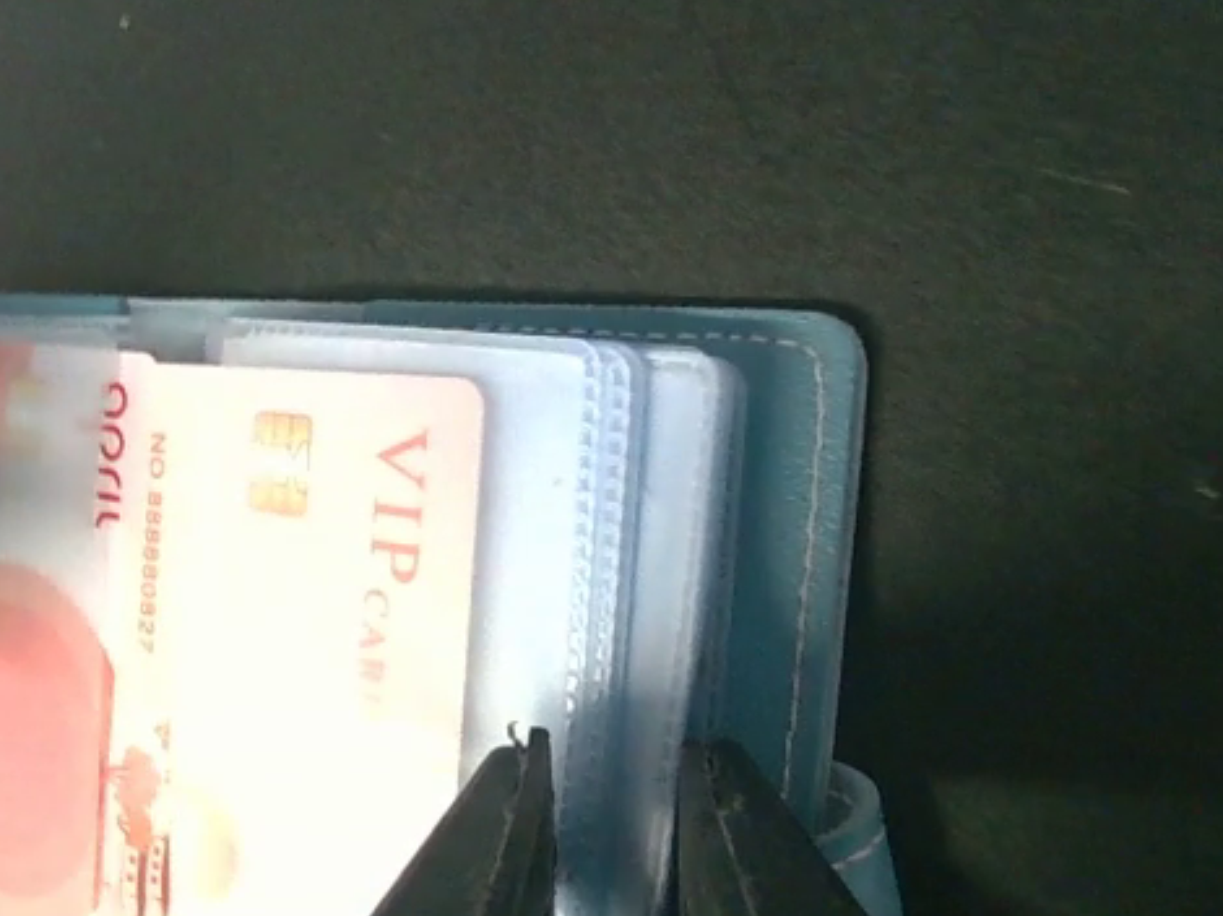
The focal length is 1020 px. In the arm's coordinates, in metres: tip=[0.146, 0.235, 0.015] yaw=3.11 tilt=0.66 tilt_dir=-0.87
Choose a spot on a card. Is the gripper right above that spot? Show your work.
Card: pixel (290, 714)
Going straight down, the gripper lands at: (617, 797)
Gap right in the image: about -0.038 m
Gap up in the image: about 0.004 m
Image right, in the arm's axes = (cos(yaw), sin(yaw)) = (cos(3.11), sin(3.11)) = (-1.000, 0.032)
Image up, in the arm's axes = (-sin(yaw), cos(yaw)) = (-0.032, -1.000)
Move = gap right * image right + gap up * image up = -0.038 * (-1.000, 0.032) + 0.004 * (-0.032, -1.000) = (0.038, -0.005) m
New position = tip + move = (0.146, 0.235) + (0.038, -0.005) = (0.184, 0.230) m
Distance to move = sqrt(0.038^2 + (-0.005)^2) = 0.038 m
Lined up (within 0.02 m)? 0.038 >= 0.02, so no
